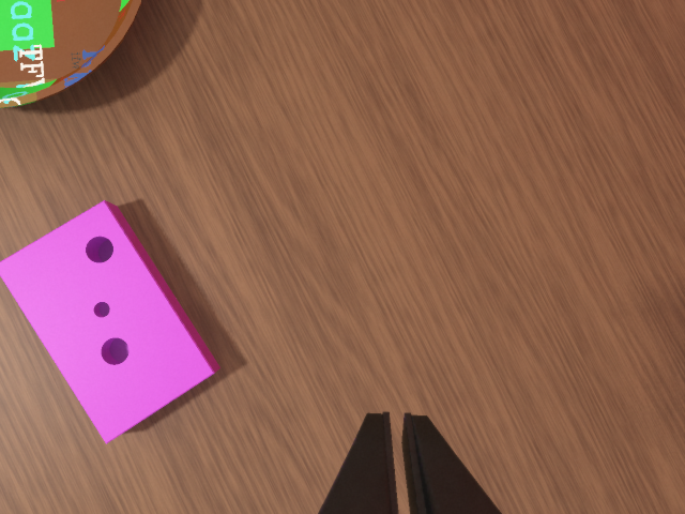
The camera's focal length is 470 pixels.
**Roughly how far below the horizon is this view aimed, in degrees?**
84

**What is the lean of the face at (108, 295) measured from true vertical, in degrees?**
90

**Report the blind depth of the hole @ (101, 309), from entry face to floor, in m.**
0.005

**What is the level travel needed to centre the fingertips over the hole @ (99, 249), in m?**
0.117

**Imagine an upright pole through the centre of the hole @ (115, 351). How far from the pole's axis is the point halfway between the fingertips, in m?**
0.099

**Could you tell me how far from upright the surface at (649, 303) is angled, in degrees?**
90

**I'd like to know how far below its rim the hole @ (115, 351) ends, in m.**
0.009

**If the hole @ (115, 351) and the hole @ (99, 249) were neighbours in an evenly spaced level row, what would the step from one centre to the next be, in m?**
0.044

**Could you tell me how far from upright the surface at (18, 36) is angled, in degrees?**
90

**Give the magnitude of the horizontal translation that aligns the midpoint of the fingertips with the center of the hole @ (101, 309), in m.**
0.107

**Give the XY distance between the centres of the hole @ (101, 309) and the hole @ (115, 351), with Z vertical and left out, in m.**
0.019

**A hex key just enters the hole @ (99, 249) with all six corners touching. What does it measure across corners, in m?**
0.012

